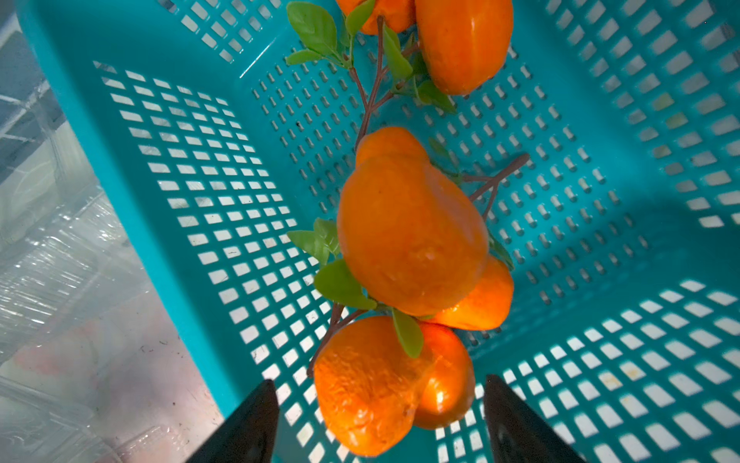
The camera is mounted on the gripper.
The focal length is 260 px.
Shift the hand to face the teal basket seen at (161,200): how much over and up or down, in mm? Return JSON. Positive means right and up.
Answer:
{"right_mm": -105, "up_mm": 46}
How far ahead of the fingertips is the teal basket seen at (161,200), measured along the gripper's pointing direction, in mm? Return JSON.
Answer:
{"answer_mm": 59}
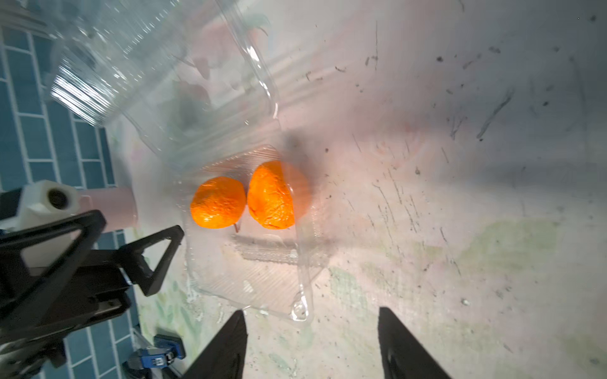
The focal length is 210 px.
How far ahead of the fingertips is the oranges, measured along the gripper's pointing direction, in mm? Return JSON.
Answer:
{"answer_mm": 128}
